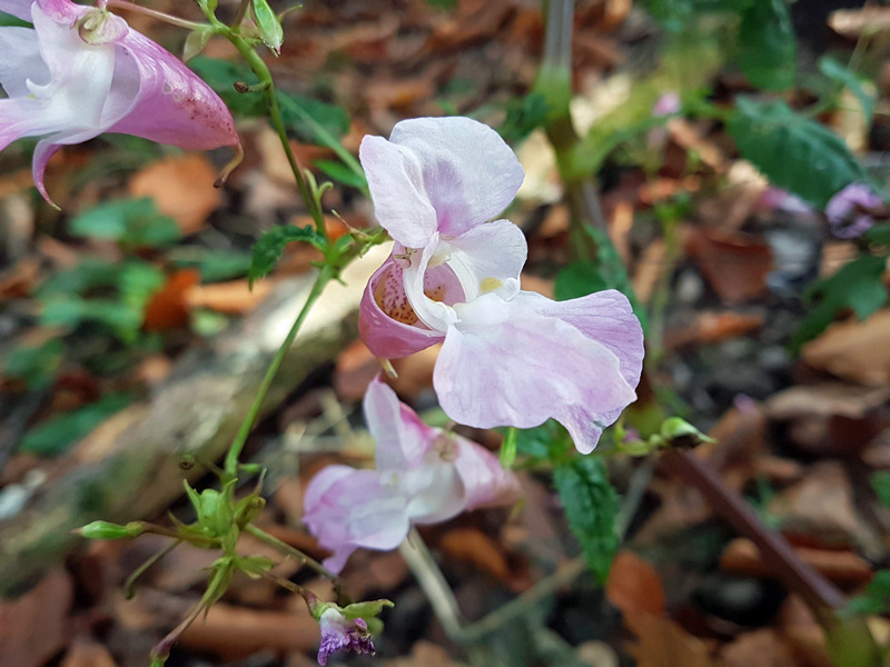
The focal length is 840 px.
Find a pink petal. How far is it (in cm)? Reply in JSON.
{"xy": [528, 370], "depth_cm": 8.1}
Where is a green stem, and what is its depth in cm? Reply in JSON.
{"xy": [274, 369], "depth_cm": 10.1}
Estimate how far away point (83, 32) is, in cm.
8.8
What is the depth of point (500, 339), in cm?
8.3
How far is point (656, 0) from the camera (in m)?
0.14
